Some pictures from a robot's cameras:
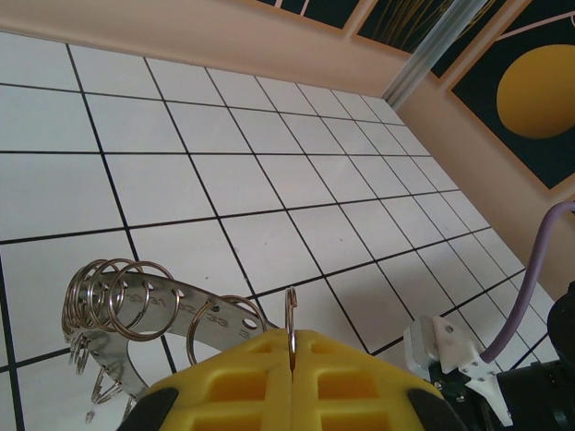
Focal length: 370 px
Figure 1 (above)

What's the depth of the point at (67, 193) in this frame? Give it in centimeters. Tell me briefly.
It's 33.8 centimeters away.

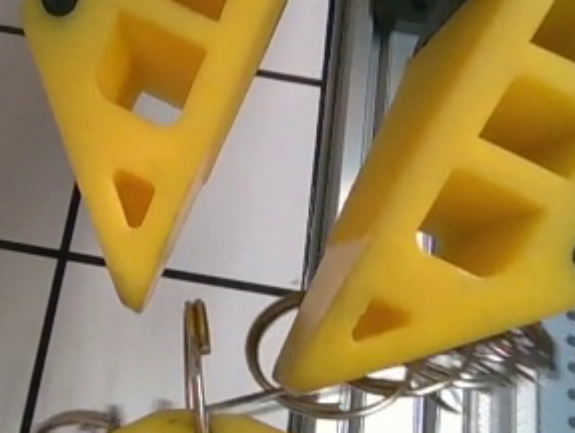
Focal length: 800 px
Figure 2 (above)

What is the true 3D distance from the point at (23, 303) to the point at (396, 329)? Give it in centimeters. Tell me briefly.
About 24.5 centimeters, straight-line.

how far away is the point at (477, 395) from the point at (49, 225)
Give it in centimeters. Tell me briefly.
That's roughly 18.4 centimeters.

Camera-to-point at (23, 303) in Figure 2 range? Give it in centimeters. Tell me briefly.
It's roughly 30.6 centimeters from the lens.

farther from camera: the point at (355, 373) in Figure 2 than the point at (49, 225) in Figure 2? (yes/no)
No

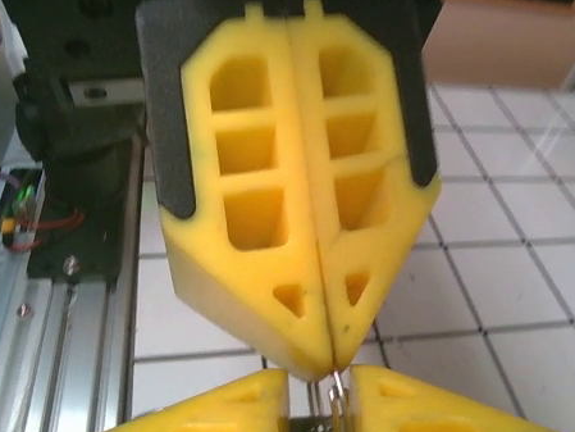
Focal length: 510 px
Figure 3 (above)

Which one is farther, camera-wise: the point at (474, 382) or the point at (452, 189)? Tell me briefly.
I think the point at (452, 189).

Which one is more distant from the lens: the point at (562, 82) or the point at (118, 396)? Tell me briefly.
The point at (562, 82) is farther.

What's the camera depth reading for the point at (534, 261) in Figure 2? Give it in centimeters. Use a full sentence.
The camera is 8.9 centimeters from the point at (534, 261) in Figure 2.

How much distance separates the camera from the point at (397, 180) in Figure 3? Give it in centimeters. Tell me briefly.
I'd estimate 9.1 centimeters.

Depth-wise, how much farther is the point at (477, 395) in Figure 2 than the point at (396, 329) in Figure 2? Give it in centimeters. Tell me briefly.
23.7 centimeters more distance.

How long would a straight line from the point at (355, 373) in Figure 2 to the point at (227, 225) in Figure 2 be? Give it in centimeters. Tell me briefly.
Looks like 24.3 centimeters.

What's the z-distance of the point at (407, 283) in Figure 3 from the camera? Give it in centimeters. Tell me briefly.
Maybe 47.5 centimeters.

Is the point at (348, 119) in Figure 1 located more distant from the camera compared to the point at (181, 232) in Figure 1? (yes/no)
Yes

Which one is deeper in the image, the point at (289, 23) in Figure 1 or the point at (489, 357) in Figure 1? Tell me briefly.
I think the point at (289, 23) in Figure 1.

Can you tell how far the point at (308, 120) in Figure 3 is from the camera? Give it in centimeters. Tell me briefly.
Its depth is about 8.9 centimeters.

